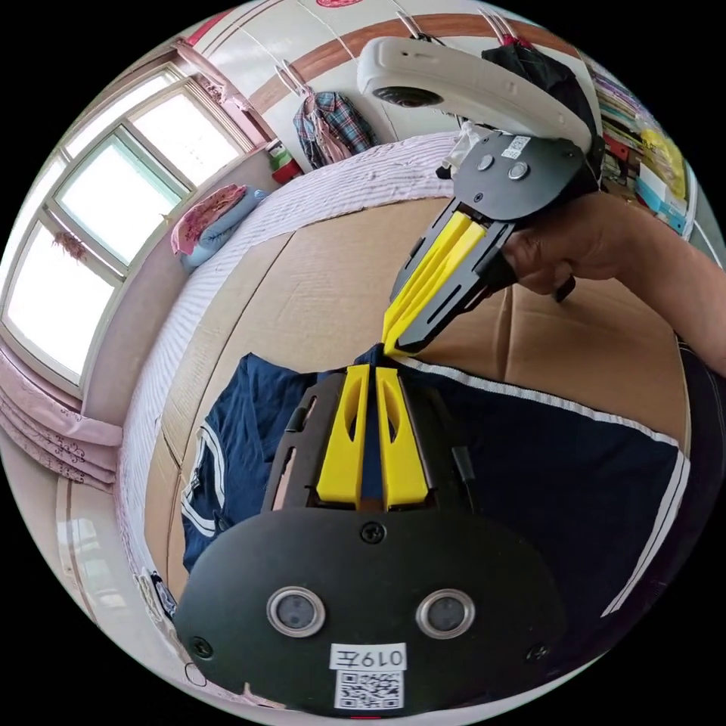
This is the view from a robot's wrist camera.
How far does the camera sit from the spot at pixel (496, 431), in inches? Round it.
7 in
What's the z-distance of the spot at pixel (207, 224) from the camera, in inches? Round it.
41 in
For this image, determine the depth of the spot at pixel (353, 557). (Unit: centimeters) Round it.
4 cm
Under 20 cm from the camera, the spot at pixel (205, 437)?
no
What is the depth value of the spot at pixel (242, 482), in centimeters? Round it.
27 cm
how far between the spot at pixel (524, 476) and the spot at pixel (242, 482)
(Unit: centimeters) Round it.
37 cm
